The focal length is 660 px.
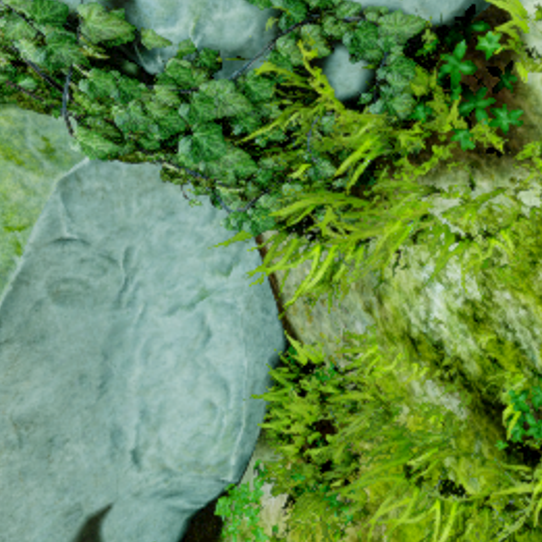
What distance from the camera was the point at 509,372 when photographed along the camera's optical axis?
3.23 m

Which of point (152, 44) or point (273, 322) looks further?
point (273, 322)

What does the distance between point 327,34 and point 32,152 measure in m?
1.69

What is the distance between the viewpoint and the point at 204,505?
203 inches

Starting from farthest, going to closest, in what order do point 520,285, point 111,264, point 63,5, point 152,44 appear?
point 111,264 > point 520,285 > point 152,44 > point 63,5

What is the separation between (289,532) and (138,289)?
1732mm

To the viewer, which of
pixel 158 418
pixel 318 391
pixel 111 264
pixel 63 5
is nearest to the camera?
pixel 63 5

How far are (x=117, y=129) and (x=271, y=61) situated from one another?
2.27 feet

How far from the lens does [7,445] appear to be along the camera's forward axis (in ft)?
13.2

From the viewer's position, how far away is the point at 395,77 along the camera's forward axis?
9.37 ft

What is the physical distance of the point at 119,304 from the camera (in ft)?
13.6

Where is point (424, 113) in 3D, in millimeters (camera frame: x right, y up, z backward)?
(713, 735, -2968)

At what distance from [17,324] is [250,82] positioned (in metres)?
1.80

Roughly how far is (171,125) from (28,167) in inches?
39.8

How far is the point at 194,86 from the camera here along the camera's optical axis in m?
2.83

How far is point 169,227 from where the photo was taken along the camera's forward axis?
4.04 m

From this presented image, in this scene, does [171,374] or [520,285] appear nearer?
[520,285]

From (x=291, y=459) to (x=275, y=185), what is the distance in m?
1.89

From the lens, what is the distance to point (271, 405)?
14.8 ft

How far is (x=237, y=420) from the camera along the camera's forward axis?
15.5 ft

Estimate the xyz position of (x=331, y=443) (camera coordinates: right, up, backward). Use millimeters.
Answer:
(392, -962, -4189)

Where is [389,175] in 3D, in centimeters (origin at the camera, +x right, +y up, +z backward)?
(58, 47, -318)

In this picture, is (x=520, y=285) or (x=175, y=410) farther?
(x=175, y=410)
